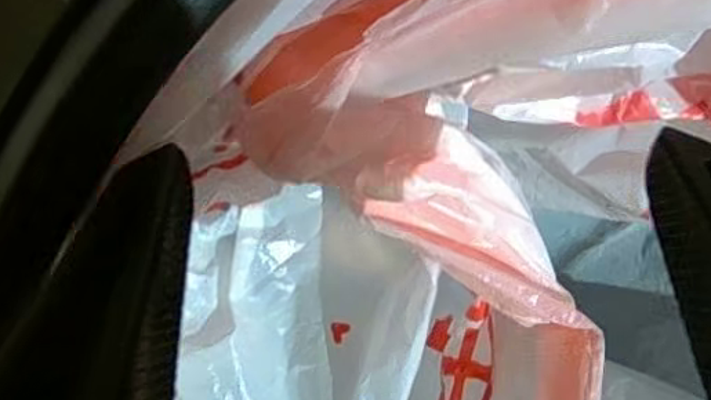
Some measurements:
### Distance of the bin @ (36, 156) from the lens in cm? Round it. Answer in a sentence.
The estimated depth of the bin @ (36, 156) from the camera is 12 cm.

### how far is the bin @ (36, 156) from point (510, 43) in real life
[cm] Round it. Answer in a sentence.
The segment joining point (510, 43) and the bin @ (36, 156) has a length of 7 cm.

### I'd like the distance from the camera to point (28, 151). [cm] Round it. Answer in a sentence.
Point (28, 151) appears at a camera distance of 12 cm.

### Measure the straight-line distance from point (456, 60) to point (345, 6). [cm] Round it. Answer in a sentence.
The 3D distance between point (456, 60) and point (345, 6) comes to 2 cm.

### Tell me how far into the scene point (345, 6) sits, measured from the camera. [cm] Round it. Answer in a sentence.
From where the picture was taken, point (345, 6) is about 12 cm away.

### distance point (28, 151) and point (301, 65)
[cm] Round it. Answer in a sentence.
Between point (28, 151) and point (301, 65), the distance is 4 cm.

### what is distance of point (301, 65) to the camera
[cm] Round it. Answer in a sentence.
The distance from the camera to point (301, 65) comes out to 13 cm.

